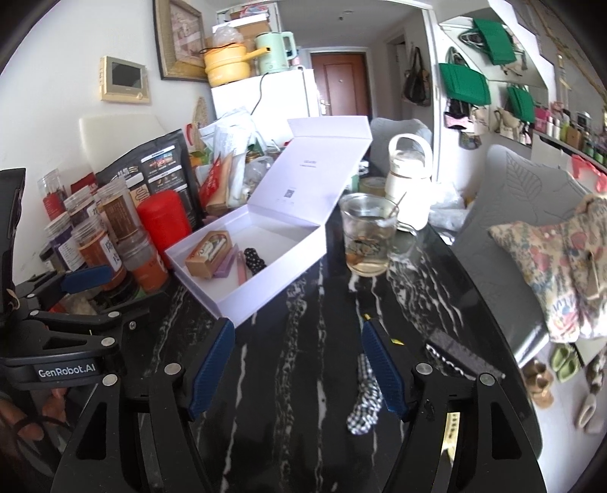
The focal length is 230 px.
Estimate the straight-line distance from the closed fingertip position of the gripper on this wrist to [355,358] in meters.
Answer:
0.169

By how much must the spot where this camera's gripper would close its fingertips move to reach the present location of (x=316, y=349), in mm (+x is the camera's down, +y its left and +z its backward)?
(77, -22, -148)

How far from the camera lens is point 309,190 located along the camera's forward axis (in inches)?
17.50

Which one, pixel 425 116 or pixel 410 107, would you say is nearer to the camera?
pixel 425 116

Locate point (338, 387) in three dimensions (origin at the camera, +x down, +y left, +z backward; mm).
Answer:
(144, -45, -232)

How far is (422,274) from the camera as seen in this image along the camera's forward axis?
352 mm

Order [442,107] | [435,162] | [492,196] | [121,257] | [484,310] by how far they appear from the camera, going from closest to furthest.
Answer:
[484,310] → [121,257] → [492,196] → [442,107] → [435,162]

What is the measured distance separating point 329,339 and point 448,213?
182.4 centimetres

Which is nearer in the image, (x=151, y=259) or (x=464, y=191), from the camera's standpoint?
(x=151, y=259)

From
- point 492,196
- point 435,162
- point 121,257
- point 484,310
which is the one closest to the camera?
point 484,310

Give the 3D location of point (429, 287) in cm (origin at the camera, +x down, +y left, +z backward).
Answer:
(4.5, -20.8, -32.8)

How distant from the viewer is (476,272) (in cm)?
44.8

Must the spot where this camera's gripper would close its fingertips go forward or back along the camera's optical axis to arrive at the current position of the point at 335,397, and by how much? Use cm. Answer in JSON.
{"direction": "forward", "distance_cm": 9.4}

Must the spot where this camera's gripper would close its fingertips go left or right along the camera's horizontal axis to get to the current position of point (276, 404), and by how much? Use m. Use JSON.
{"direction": "left", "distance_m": 0.025}

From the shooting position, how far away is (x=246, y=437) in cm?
19.3

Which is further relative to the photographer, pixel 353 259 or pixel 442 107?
pixel 442 107

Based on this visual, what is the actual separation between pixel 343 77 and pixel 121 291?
162.69 inches

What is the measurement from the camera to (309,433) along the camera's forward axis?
19.3 centimetres

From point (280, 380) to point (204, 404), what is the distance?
7.89 inches

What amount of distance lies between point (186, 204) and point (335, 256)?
1.220ft

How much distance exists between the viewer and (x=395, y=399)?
0.223ft

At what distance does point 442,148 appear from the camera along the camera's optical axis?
157.4cm

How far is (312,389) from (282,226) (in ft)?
1.084

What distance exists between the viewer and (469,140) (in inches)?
56.42

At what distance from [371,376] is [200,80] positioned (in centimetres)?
136.5

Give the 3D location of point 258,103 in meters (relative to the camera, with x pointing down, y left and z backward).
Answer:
(-0.746, 0.192, -0.933)

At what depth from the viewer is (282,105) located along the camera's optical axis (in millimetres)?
951
